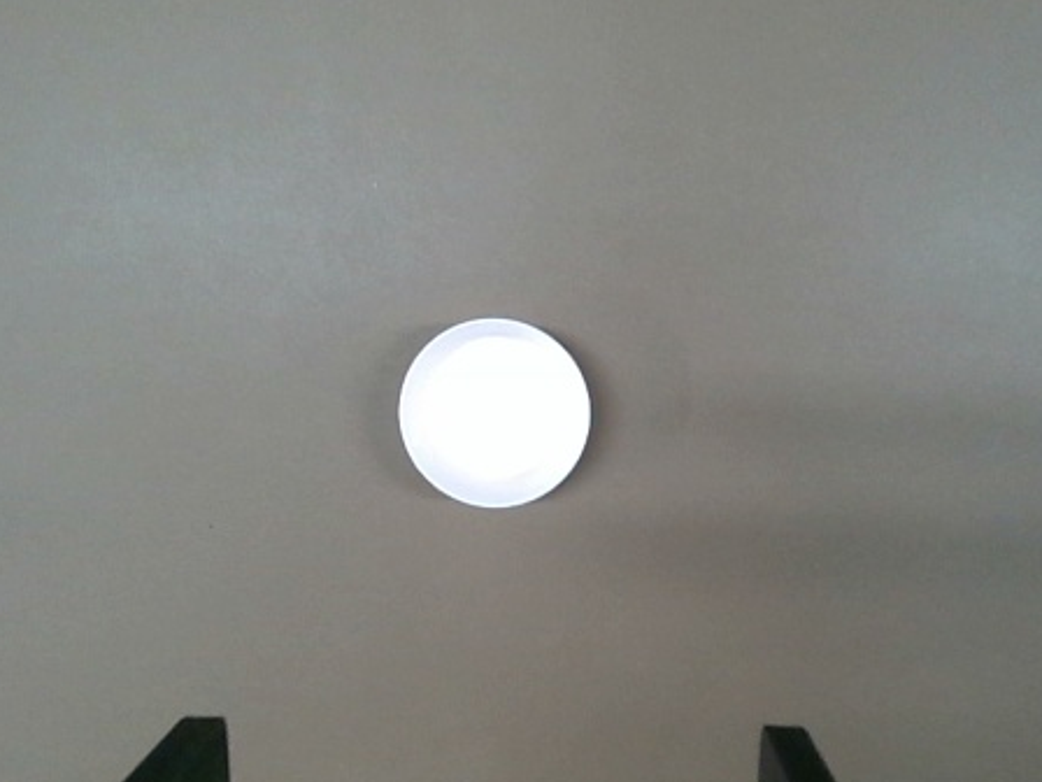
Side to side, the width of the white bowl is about 126 millimeters.
